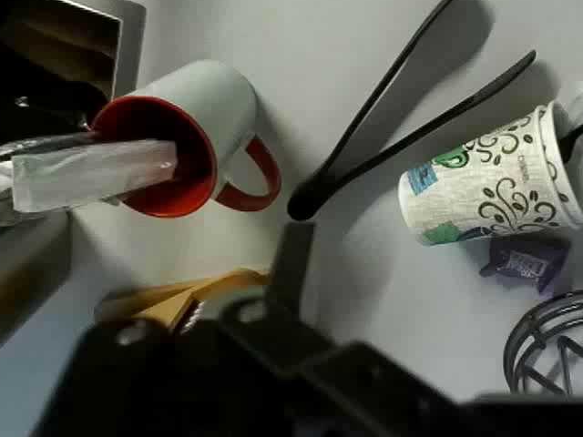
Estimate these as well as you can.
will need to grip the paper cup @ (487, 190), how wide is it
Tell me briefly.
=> About 7.2 centimetres across.
